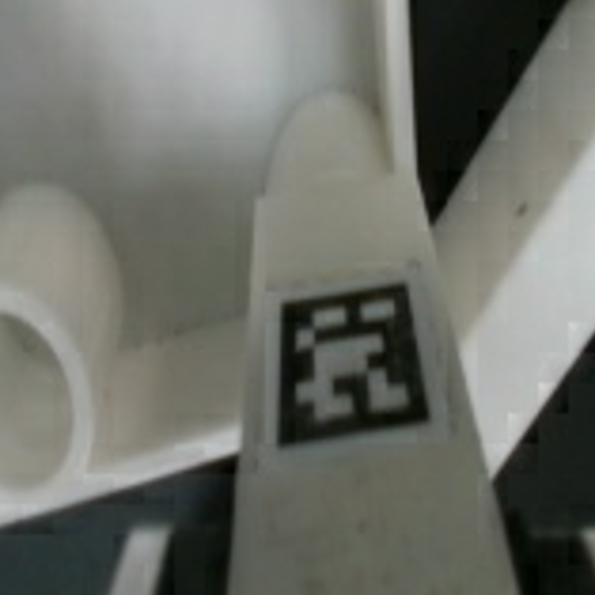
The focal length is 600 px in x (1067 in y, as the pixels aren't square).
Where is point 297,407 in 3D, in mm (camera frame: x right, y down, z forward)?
(0, 8, 82)

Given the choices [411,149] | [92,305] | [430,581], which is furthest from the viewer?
[92,305]

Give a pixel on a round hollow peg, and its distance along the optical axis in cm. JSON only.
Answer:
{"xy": [17, 369], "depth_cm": 14.8}

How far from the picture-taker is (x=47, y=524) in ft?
0.569

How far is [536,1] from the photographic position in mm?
131

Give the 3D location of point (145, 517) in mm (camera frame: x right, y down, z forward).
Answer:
(-42, 35, 173)

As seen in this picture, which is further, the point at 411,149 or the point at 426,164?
the point at 426,164

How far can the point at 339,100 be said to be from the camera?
134mm

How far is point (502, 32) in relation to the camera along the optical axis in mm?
133

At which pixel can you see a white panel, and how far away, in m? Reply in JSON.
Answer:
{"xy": [130, 28], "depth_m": 0.132}

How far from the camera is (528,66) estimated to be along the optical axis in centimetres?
13.5

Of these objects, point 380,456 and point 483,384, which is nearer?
point 380,456

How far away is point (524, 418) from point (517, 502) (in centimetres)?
5.1

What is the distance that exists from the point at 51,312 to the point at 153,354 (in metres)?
0.032

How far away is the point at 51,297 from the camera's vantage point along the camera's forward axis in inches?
4.81

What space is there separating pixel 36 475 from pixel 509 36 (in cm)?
11.8

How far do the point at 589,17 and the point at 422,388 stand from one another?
0.073 meters

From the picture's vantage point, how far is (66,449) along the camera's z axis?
0.131 m

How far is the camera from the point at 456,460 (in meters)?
0.071
